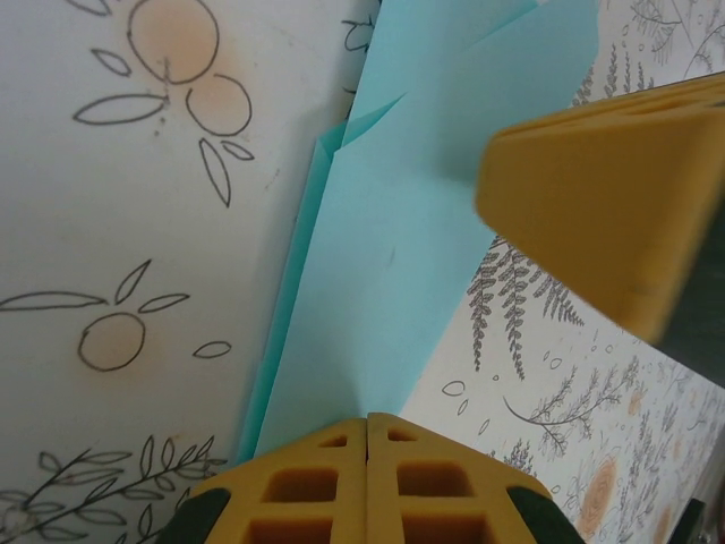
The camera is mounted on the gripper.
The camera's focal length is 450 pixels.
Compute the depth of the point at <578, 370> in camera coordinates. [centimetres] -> The point at <578, 370> sits about 17.2 cm away.
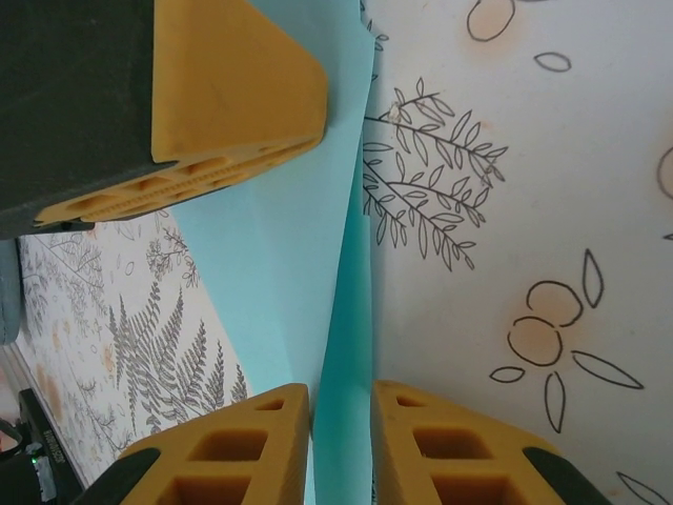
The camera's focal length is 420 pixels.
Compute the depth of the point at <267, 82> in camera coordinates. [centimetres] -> The point at <267, 82> sits about 7.9 cm away.
